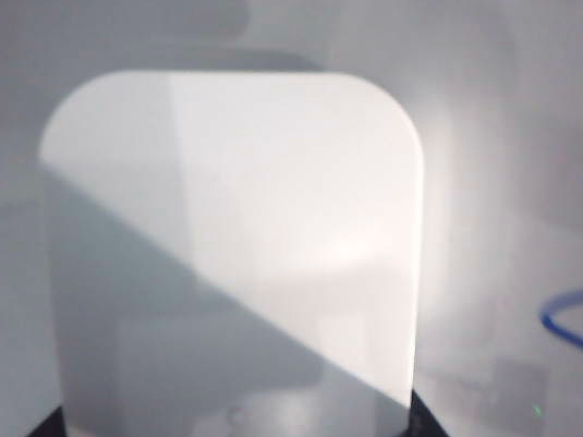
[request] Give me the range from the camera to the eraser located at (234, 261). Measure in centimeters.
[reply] Approximately 8.7 cm.
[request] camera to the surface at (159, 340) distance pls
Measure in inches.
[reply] Maybe 3.5 in.
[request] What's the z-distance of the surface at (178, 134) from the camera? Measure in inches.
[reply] Estimated at 3.2 in.
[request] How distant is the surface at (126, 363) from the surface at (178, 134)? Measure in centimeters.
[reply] ~4.2 cm
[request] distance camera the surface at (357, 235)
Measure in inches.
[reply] 3.4 in from the camera.
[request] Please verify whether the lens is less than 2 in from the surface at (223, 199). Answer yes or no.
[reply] no
